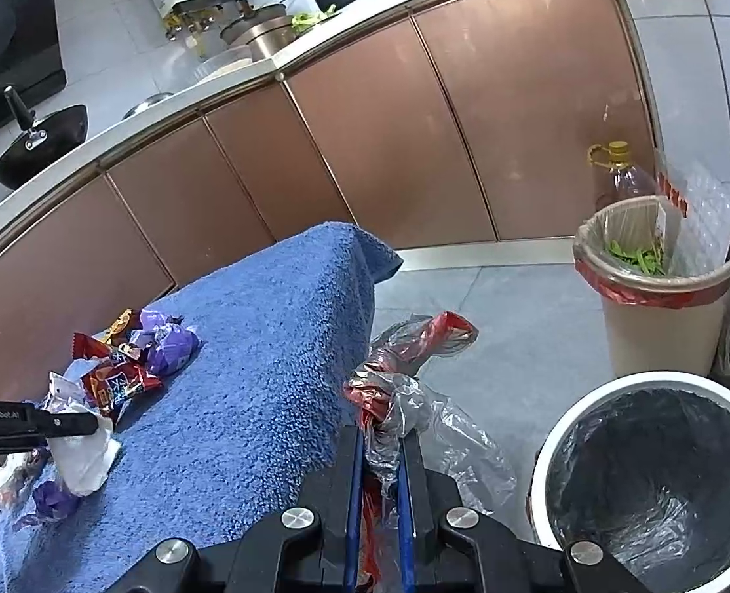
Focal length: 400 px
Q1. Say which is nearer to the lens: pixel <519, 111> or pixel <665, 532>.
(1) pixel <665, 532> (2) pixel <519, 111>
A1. 1

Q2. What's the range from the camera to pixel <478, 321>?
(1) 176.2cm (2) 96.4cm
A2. 2

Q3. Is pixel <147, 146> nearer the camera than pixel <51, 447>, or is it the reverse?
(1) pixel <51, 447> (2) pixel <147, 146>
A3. 1

